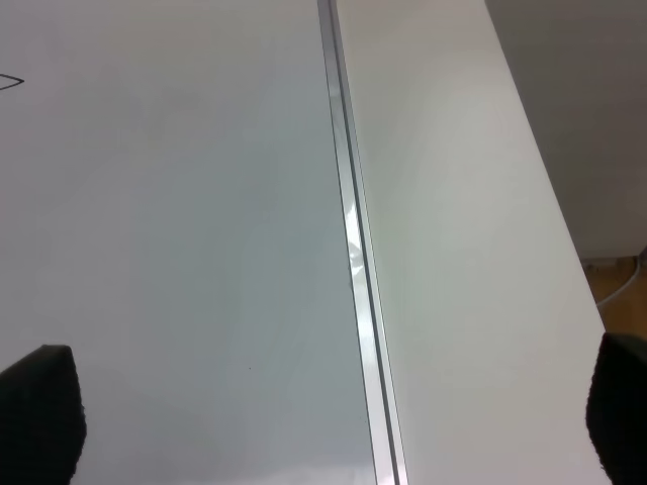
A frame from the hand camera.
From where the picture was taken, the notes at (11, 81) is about 0.519 metres away.
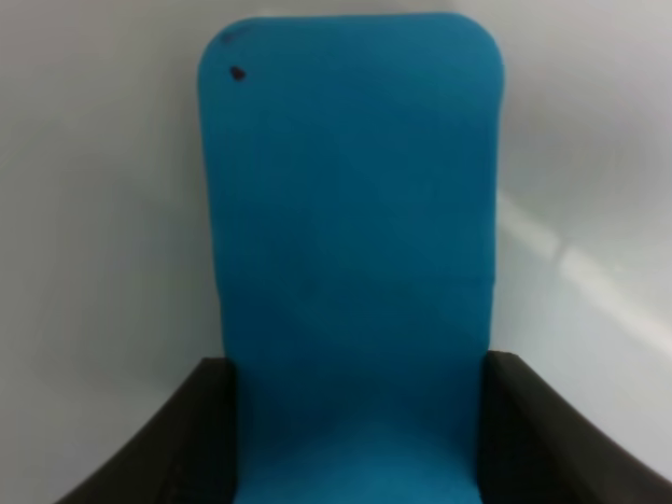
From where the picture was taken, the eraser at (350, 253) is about 0.112 metres away.
